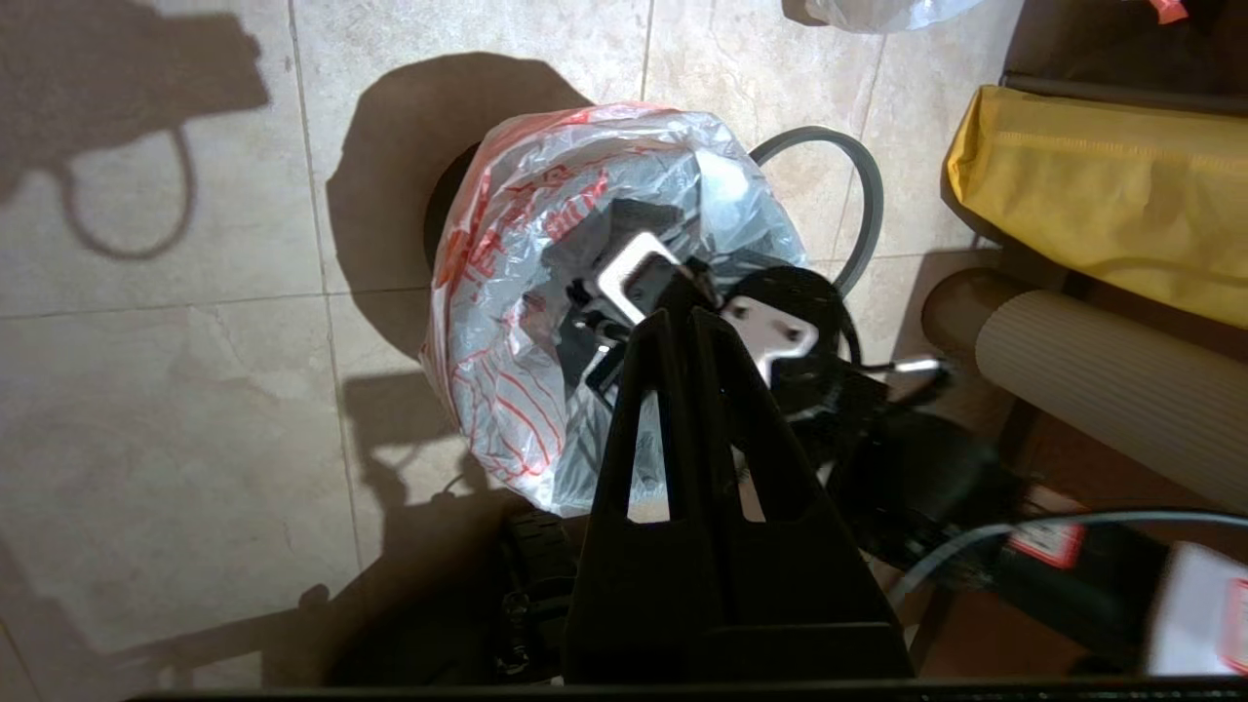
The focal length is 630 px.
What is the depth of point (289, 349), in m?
0.59
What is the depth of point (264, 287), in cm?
56.1
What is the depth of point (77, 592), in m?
0.61
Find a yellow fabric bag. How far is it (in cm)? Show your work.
Location: (1107, 181)
Edges: (1093, 276), (1115, 105)
Apparent size = sqrt((1115 - 1093)^2 + (276 - 105)^2) = 172 px
Real size: about 19.4 cm
Depth = focal length * real size / apparent size = 630 * 19.4 / 172 = 71.1 cm
